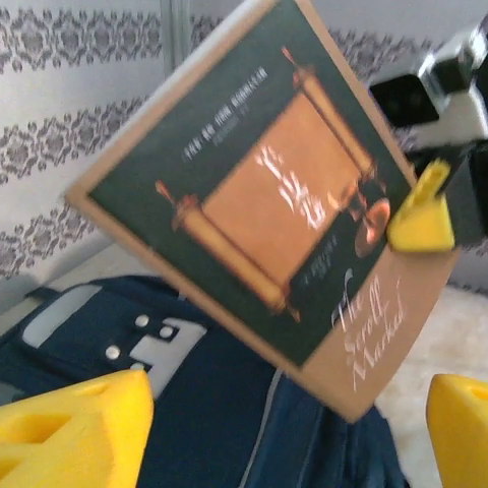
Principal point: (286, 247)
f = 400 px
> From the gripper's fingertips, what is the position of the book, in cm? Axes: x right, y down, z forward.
-1.5, -6.5, 9.5
